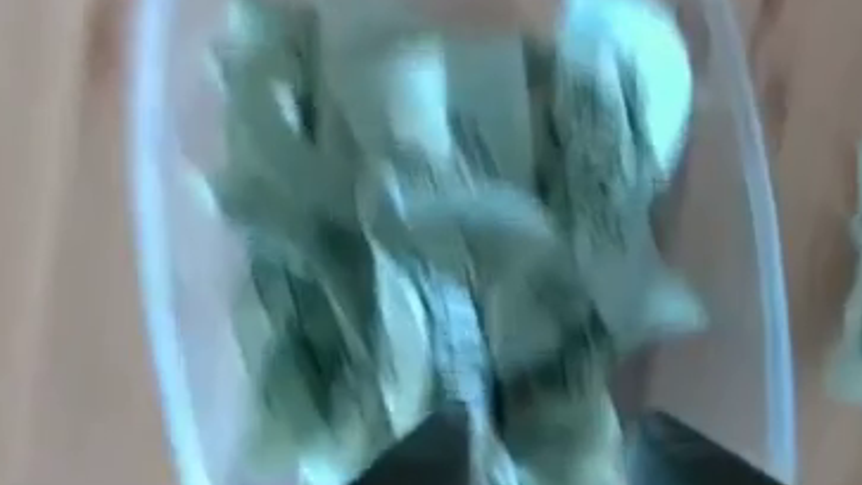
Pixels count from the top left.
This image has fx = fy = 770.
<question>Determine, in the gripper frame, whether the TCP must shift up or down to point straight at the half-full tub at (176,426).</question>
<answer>Down.</answer>
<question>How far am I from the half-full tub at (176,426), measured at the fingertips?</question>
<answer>97 mm.</answer>
